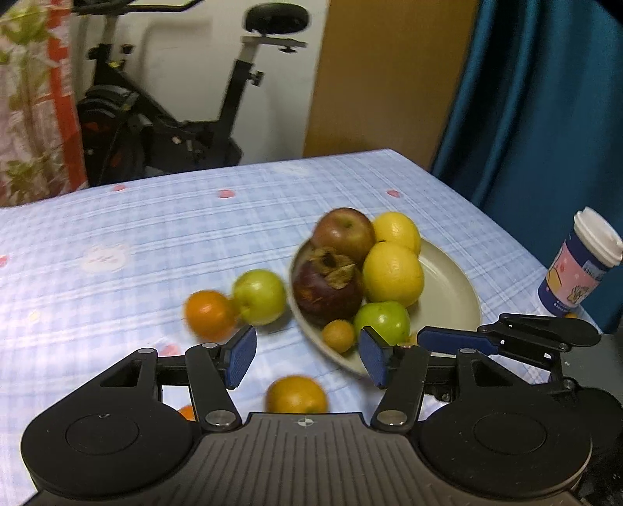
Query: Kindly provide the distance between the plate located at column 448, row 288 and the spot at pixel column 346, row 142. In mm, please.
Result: 455 millimetres
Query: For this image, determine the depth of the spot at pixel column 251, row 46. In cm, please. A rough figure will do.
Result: 71 centimetres
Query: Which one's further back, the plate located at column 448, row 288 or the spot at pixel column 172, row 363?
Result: the plate located at column 448, row 288
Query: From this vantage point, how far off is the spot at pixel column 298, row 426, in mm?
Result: 56 millimetres
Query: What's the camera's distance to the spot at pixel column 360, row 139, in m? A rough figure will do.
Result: 0.62 metres
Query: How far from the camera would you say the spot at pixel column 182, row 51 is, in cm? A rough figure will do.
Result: 90 centimetres
